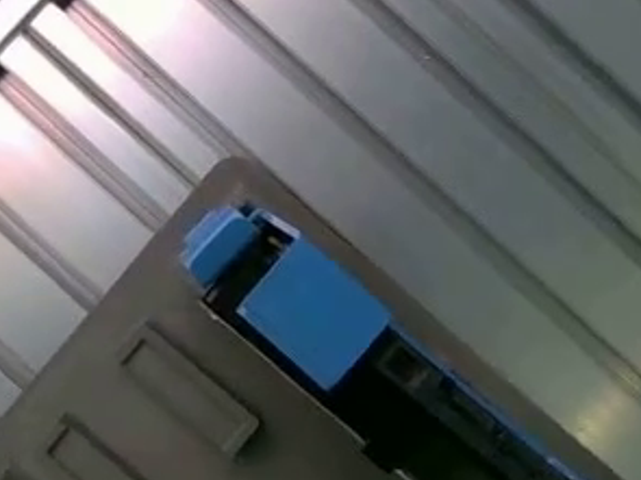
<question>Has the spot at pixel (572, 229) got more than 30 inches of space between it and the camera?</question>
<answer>no</answer>
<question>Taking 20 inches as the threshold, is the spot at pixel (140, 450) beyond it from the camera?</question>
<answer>no</answer>
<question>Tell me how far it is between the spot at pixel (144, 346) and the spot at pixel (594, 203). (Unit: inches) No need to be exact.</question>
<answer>7</answer>
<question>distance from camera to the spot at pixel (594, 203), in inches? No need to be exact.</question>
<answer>14</answer>
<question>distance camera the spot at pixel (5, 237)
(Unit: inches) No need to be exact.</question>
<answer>13</answer>
